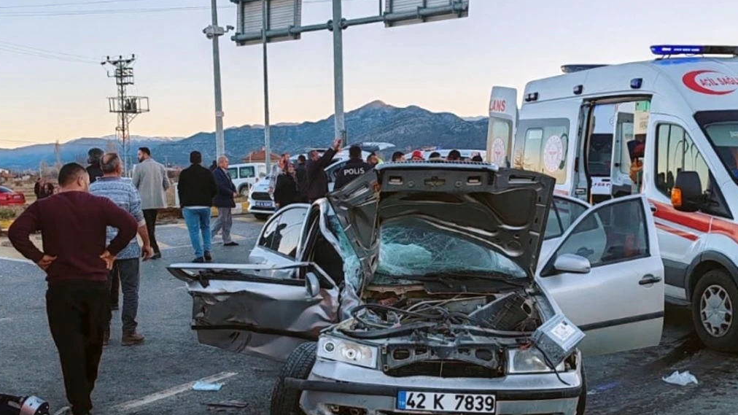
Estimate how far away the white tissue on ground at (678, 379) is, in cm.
647.7
